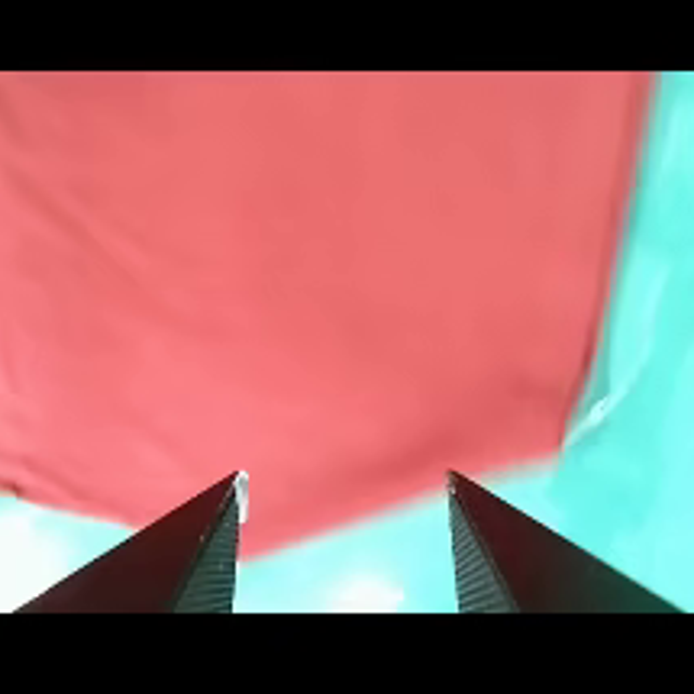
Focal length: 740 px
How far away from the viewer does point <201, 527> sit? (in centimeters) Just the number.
13
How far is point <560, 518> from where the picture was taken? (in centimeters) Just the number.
35
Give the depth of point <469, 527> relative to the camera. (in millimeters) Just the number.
149
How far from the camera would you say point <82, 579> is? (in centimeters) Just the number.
11
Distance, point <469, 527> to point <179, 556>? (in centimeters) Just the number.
6
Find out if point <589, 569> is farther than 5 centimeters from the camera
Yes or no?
Yes.
